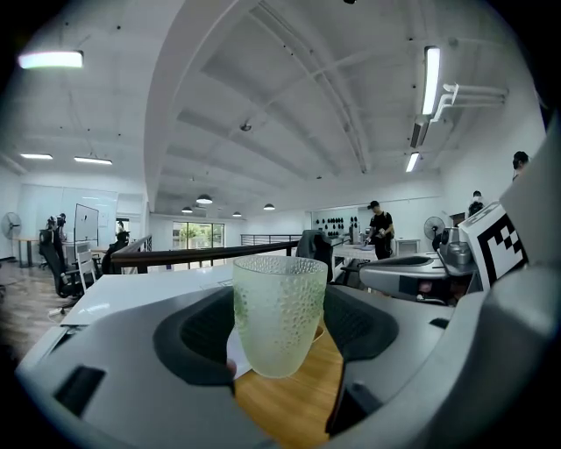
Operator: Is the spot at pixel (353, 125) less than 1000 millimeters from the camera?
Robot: No.
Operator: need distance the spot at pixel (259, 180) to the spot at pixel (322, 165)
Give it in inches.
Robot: 109.6 inches.
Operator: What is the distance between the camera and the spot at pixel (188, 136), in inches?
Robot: 112.6 inches.
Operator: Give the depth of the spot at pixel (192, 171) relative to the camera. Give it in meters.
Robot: 4.519 meters.
